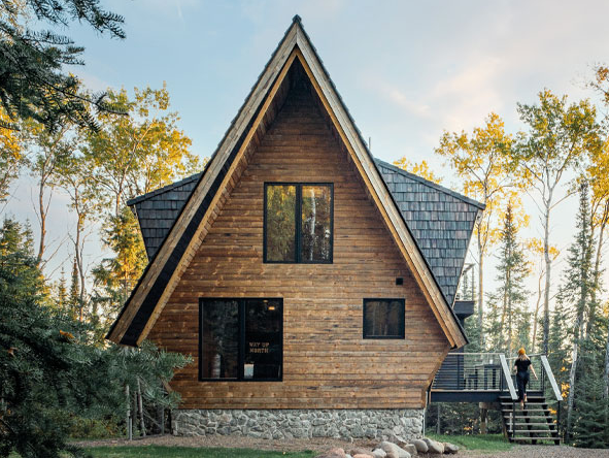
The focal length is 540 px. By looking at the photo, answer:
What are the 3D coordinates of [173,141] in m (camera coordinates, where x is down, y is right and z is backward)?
(-4.39, -6.60, -27.50)

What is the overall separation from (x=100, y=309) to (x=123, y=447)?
47.6 feet

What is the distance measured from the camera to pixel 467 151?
2894 centimetres

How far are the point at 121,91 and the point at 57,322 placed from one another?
26.5 meters

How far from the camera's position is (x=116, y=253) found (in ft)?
73.8

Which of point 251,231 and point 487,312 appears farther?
point 487,312

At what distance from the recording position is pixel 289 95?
1293cm

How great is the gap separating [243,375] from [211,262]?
267 cm

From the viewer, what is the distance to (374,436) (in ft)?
40.0

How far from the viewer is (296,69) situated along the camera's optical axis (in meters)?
12.2

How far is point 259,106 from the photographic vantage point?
11223 millimetres

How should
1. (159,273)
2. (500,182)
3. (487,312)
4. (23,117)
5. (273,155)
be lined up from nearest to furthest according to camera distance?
(23,117) → (159,273) → (273,155) → (500,182) → (487,312)

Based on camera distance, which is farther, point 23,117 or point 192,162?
point 192,162

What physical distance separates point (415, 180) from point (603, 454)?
7.56 metres

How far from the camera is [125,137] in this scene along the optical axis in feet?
86.3

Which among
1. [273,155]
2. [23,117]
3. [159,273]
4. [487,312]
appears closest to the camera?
[23,117]

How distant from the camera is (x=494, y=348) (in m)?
33.9

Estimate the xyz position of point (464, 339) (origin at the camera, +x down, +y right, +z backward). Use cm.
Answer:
(241, 347, -1182)

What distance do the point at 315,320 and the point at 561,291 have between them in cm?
2047

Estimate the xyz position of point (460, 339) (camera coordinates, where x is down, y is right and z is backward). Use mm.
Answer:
(2419, 3399, -11875)

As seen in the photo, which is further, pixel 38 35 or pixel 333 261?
pixel 333 261

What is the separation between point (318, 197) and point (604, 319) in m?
17.9

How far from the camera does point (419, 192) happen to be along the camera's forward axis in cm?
1405
